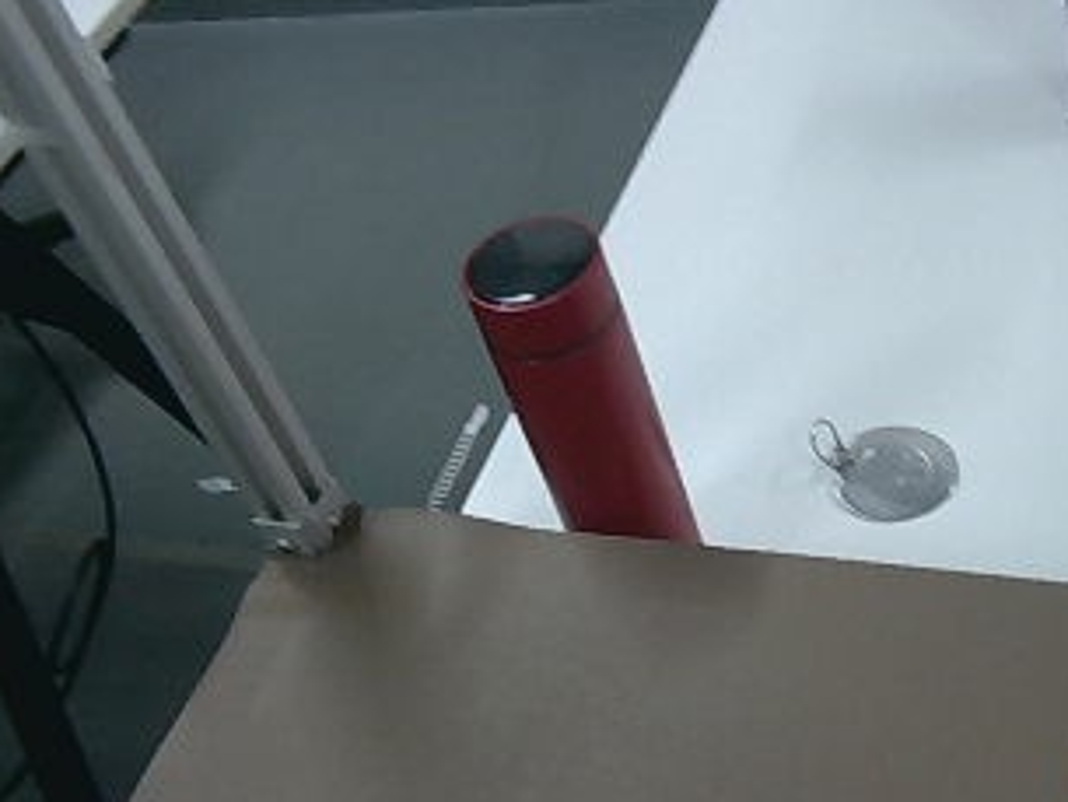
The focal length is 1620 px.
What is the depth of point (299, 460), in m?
0.716
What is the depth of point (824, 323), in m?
0.841
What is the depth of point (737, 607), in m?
0.668
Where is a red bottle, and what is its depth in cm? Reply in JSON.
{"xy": [537, 281], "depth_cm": 62.2}
